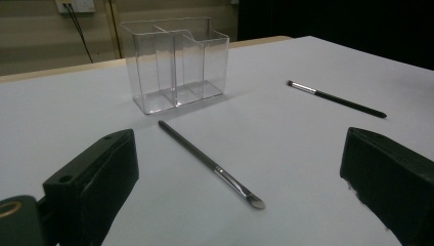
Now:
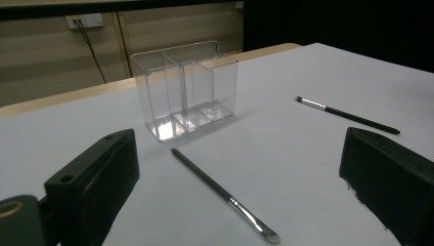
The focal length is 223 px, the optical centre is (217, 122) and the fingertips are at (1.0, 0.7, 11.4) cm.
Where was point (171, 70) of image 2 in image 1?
[161, 46]
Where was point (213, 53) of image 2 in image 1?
[205, 33]
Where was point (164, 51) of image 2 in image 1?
[155, 23]
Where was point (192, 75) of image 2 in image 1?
[183, 56]
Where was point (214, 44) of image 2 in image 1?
[206, 21]
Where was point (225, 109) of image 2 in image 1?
[215, 88]
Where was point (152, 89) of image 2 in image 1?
[141, 66]
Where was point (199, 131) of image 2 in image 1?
[187, 107]
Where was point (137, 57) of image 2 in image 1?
[126, 25]
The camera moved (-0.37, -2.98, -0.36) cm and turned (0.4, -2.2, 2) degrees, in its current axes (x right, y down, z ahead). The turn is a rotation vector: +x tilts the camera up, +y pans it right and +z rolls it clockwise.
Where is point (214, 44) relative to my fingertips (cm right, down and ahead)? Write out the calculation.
Same point in image 1: (206, 21)
Lens distortion: small
With the camera's turn undone = (206, 21) rotated by (-0.4, 2.2, -2) degrees = (211, 23)
Disparity in y = 23 − 44 = -21 px
Pixels from centre = 23 − 122 = -99 px
Depth = (focal length × move down − pixels from centre × move ahead) ÷ disparity = (223 × (-2.98) − (-99) × (-0.36)) ÷ (-21) = (-664.54 − 35.64) ÷ (-21) = -700.18 ÷ (-21) = 33.3 cm
Right of the camera = (x − centre x) × depth ÷ focal length = (214 − 217) × 33.3 ÷ 223 = -0.4 cm
Down from the camera = (y − centre y) × depth ÷ focal length = (44 − 122) × 33.3 ÷ 223 = -11.6 cm
Offset = (right, down, depth) − fingertips = (-0.4, -11.6, 33.3) − (1.0, 0.7, 11.4) = (-1.4, -12.3, 21.9) cm
Between the fingers? no
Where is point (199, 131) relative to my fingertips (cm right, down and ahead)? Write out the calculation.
Same point in image 1: (187, 107)
Lens distortion: small
With the camera's turn undone = (187, 107) rotated by (-0.4, 2.2, -2) degrees = (195, 110)
Disparity in y = 110 − 131 = -21 px
Pixels from centre = 110 − 122 = -12 px
Depth = (focal length × move down − pixels from centre × move ahead) ÷ disparity = (223 × (-2.98) − (-12) × (-0.36)) ÷ (-21) = (-664.54 − 4.32) ÷ (-21) = -668.86 ÷ (-21) = 31.9 cm
Right of the camera = (x − centre x) × depth ÷ focal length = (199 − 217) × 31.9 ÷ 223 = -2.6 cm
Down from the camera = (y − centre y) × depth ÷ focal length = (131 − 122) × 31.9 ÷ 223 = 1.3 cm
Offset = (right, down, depth) − fingertips = (-2.6, 1.3, 31.9) − (1.0, 0.7, 11.4) = (-3.6, 0.6, 20.5) cm
Between the fingers? no
